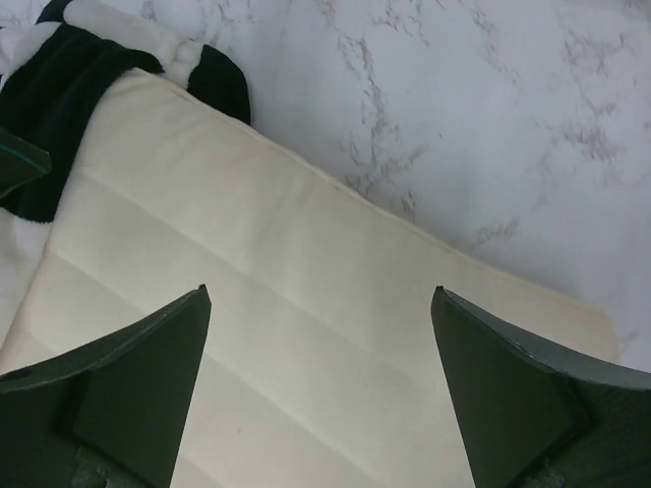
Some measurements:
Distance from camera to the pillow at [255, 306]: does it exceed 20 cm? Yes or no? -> Yes.
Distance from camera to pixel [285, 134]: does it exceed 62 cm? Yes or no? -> No.
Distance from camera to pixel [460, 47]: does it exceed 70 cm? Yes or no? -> No.
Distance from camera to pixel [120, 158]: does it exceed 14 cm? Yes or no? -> Yes.
